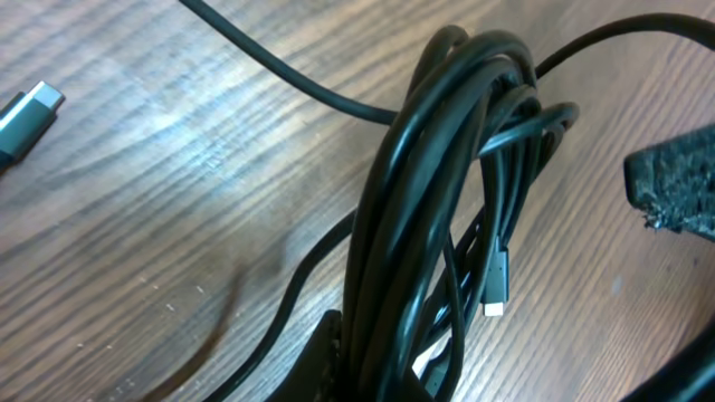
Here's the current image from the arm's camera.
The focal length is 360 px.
(1) Not the pixel distance, the real one: how far is the surface at 200,104 from the surface at 444,143?
Solution: 124 mm
(2) Say whether the surface at 283,127 is located less than 96 mm from the camera that shot this. (yes/no)
Solution: No
(3) Which one's further back, the surface at 200,104 or the surface at 618,104?
Solution: The surface at 618,104
(4) What's the straight distance from the surface at 283,127 over to the surface at 420,287?
Solution: 123 mm
(5) Say the depth of the surface at 494,324.
Solution: 212 mm
